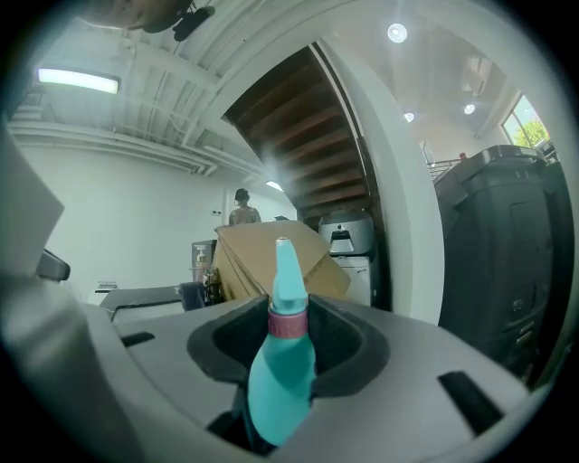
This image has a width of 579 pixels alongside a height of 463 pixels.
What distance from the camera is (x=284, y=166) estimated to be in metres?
1.850

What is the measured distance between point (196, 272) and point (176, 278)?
2170 mm

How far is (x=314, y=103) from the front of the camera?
1099 millimetres

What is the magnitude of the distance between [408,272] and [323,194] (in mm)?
1898

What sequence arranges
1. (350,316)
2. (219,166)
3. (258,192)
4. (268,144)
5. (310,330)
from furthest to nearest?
(258,192)
(219,166)
(268,144)
(310,330)
(350,316)

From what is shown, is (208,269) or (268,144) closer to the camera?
(208,269)

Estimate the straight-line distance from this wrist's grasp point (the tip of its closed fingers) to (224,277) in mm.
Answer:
386

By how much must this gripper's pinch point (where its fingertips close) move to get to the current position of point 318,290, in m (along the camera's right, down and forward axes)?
(0.108, 0.158, 0.337)

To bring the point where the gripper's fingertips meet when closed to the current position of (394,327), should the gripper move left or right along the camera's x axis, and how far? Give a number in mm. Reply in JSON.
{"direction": "right", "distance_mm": 59}

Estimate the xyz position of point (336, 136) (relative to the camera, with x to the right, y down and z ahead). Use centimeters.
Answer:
(53.0, -105.4, 131.3)

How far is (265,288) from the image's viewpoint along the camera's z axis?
289 mm

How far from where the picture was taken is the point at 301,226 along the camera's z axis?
725mm

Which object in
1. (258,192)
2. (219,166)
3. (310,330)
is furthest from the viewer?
(258,192)

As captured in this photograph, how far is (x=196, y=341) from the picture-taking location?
0.042 m

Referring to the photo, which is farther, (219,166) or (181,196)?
(219,166)

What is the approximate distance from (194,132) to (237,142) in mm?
629

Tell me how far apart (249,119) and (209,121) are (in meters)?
0.501

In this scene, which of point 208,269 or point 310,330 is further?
point 208,269

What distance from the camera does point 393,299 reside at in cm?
73.8

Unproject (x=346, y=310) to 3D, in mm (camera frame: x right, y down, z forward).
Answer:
(35, 51, 75)

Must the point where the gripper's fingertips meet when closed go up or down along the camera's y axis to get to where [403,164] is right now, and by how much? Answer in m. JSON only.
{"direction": "up", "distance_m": 0.249}

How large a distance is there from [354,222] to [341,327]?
117.2 centimetres

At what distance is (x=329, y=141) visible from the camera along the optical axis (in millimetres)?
1369

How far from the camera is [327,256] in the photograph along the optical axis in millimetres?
680

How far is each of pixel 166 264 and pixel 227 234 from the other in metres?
2.412

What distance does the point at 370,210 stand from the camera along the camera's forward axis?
1879mm

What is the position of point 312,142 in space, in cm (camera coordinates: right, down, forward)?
(28.0, -107.6, 150.0)
